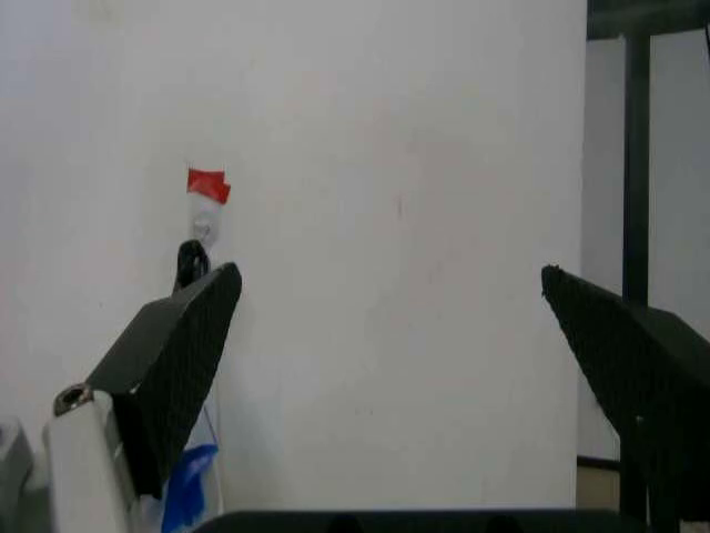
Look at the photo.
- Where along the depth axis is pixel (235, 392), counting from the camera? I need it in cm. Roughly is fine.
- The depth is 46 cm.
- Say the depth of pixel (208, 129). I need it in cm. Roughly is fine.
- Estimated at 49 cm.
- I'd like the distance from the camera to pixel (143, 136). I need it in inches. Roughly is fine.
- Looks like 19 in.
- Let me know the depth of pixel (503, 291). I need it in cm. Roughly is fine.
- Somewhere near 47 cm.
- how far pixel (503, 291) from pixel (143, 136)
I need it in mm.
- Somewhere around 510 mm.
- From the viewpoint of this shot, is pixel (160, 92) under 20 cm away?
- nope
